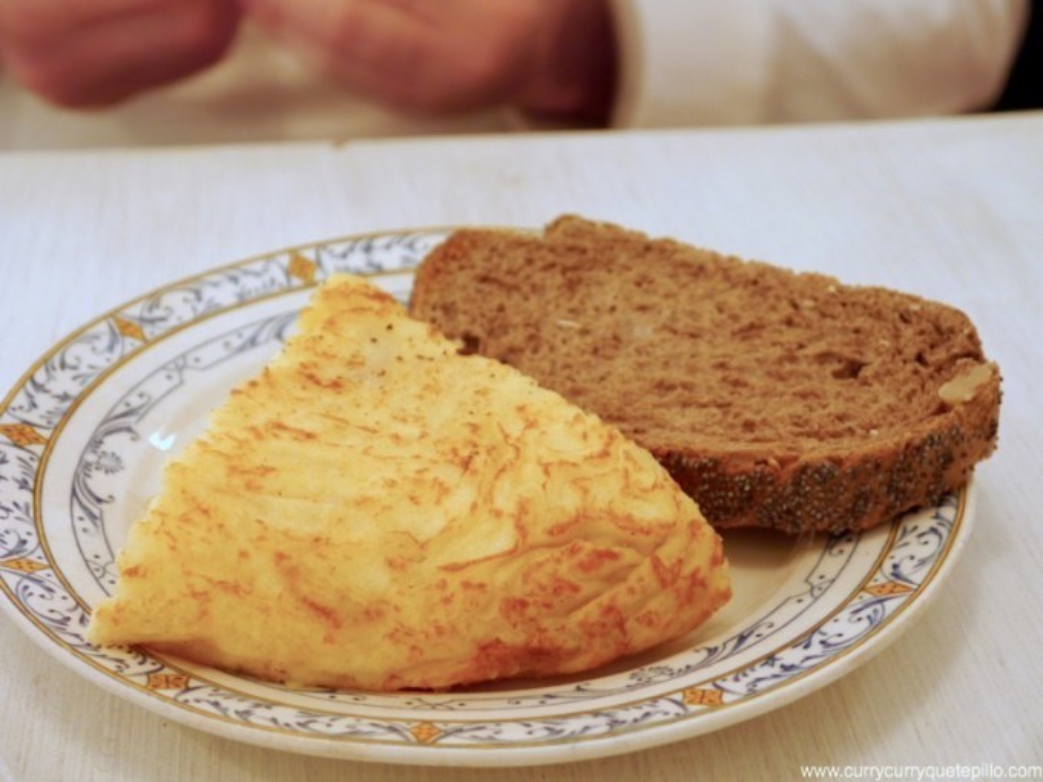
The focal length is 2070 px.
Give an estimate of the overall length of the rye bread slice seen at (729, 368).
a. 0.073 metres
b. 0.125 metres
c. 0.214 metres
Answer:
b. 0.125 metres
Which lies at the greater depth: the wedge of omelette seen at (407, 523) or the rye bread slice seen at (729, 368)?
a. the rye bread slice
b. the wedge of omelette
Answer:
a. the rye bread slice
